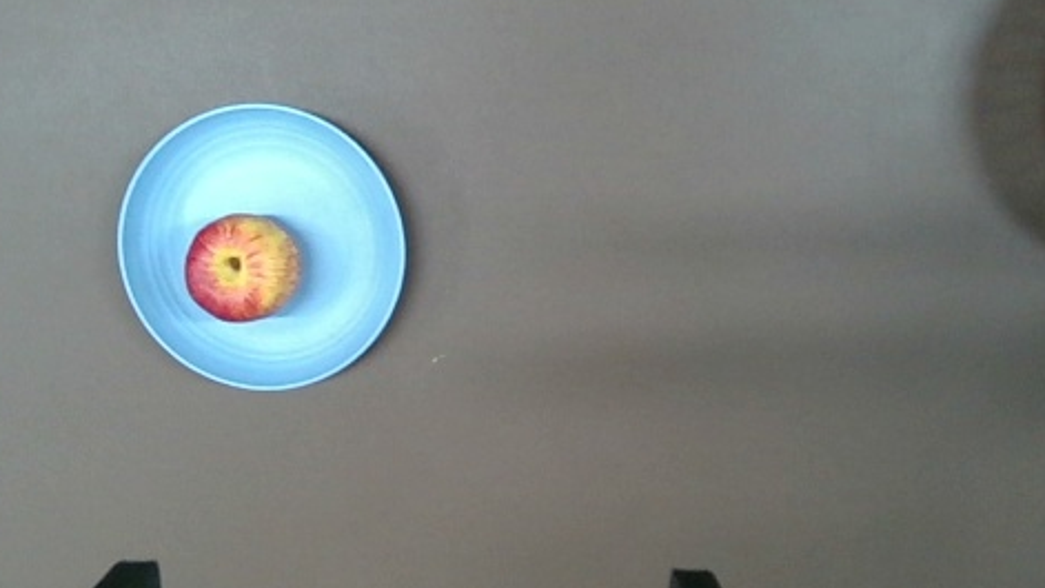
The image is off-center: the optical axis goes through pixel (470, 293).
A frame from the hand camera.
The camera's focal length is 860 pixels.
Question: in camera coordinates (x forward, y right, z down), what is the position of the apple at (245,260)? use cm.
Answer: (55.7, -14.6, -2.1)

